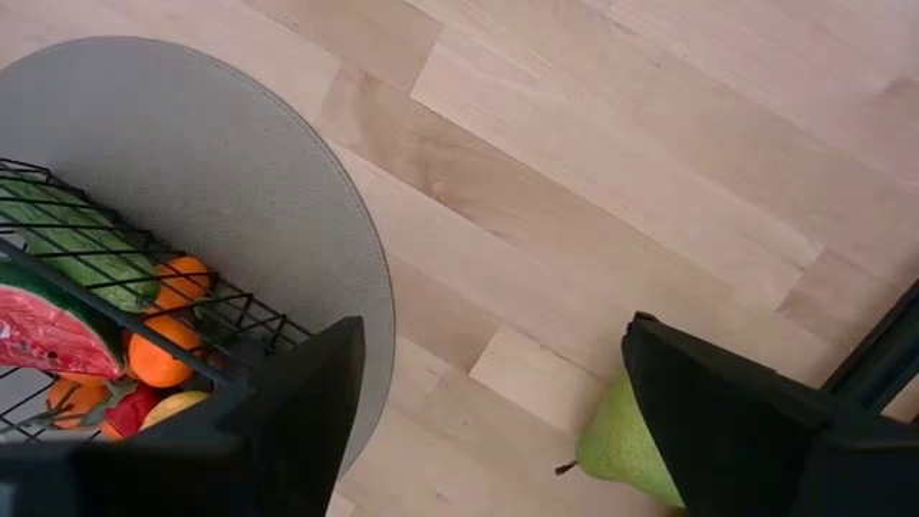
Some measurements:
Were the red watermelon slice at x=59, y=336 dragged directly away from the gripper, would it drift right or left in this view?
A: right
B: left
B

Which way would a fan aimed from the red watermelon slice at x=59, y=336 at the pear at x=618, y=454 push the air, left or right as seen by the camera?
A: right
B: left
A

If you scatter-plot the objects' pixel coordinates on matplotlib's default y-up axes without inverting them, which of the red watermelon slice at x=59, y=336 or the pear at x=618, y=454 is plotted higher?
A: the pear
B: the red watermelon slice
A

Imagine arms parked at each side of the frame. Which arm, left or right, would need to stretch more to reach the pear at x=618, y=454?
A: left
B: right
A

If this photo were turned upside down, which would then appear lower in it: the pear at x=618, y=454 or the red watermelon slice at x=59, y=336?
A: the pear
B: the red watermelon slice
B

